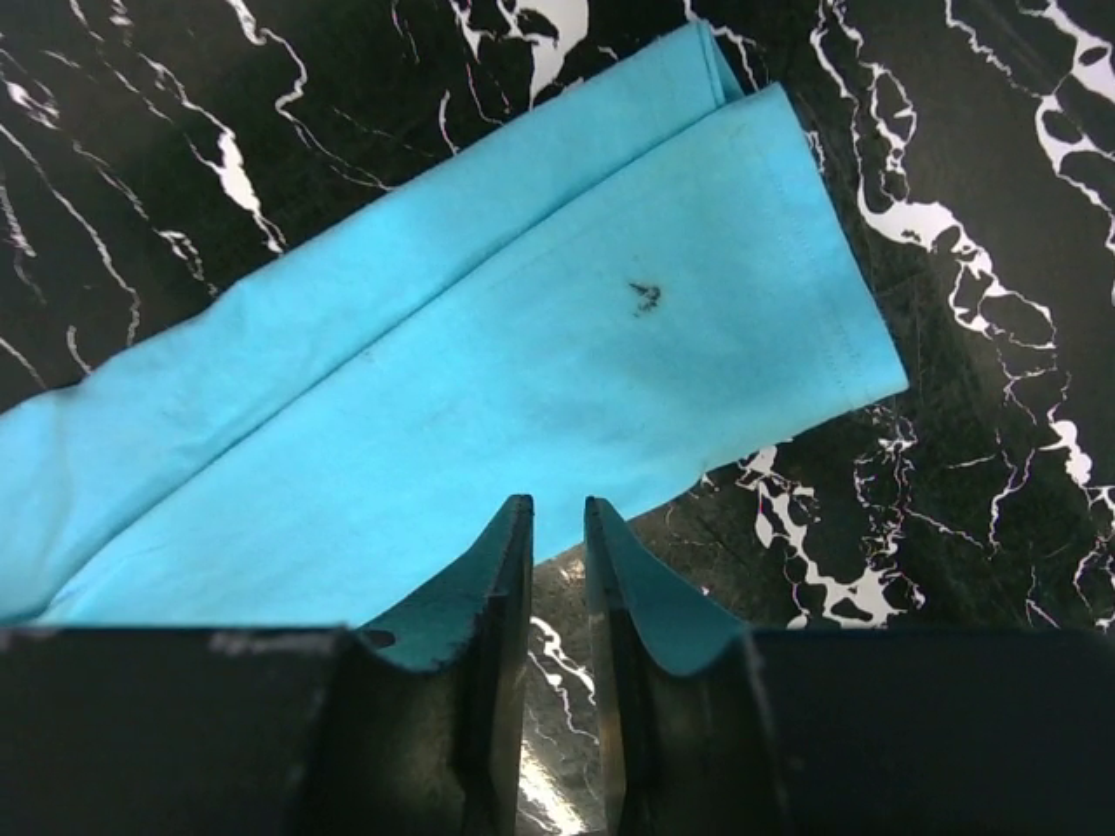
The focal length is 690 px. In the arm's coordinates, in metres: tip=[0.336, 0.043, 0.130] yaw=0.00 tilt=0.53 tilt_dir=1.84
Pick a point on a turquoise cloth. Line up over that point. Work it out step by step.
Turquoise cloth: at (614, 300)
Going straight down, the gripper lands at: (607, 368)
Error right in the picture ≈ 0.002 m
Error up in the picture ≈ 0.026 m
Picture right, in the arm's axes = (cos(yaw), sin(yaw)) = (cos(0.00), sin(0.00)) = (1.000, 0.000)
Picture up, in the arm's axes = (-sin(yaw), cos(yaw)) = (0.000, 1.000)
Move = error right * picture right + error up * picture up = 0.002 * (1.000, 0.000) + 0.026 * (0.000, 1.000) = (0.002, 0.026) m
Goal = tip + move = (0.336, 0.043) + (0.002, 0.026) = (0.338, 0.069) m
Distance to move = sqrt(0.002^2 + 0.026^2) = 0.026 m
Lined up before the move (within 0.02 m)? 0.026 >= 0.02, so no
